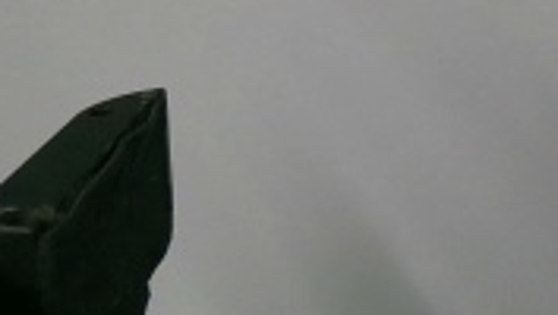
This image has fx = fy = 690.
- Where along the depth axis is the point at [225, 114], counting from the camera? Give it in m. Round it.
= 0.20
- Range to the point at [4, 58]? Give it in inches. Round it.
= 9
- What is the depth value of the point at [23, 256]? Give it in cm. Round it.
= 7
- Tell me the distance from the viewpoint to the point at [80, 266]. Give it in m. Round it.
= 0.07
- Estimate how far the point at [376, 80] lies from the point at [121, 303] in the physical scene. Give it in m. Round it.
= 0.13
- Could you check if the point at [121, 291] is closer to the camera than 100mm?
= yes
